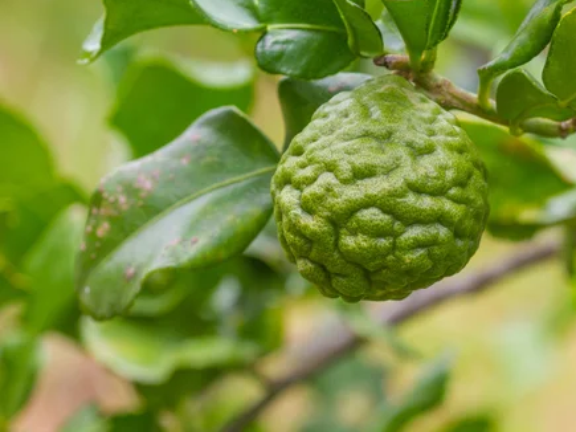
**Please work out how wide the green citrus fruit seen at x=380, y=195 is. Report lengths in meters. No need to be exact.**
0.05

